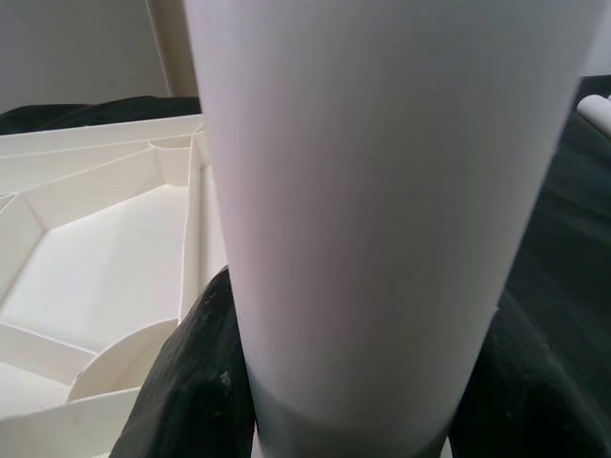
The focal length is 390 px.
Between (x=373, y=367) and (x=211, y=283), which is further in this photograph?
(x=211, y=283)

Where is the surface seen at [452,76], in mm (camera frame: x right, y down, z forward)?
(16, -16, 42)

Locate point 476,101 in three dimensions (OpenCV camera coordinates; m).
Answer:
(0.019, -0.014, 0.044)

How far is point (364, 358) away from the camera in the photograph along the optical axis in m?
0.052

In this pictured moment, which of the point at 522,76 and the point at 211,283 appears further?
the point at 211,283

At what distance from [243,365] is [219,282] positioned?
1.7 cm

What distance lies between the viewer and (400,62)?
0.042 metres

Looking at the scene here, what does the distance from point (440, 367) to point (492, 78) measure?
38 millimetres

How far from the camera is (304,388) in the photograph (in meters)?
0.056

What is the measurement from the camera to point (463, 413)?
2.45 inches

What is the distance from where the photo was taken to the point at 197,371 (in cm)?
5.6

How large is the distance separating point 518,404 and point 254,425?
1.64 inches

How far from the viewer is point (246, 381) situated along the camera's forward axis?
6.2cm

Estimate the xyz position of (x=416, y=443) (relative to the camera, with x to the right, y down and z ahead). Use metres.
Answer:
(0.017, 0.034, 0.060)

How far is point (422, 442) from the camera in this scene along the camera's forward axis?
0.198 ft

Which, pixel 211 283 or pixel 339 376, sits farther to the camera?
pixel 211 283

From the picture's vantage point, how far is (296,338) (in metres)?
0.053

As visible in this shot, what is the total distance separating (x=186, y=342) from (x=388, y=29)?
0.173 feet

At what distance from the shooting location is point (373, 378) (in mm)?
53

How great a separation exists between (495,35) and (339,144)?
0.020 m

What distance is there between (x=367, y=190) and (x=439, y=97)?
1.3 centimetres
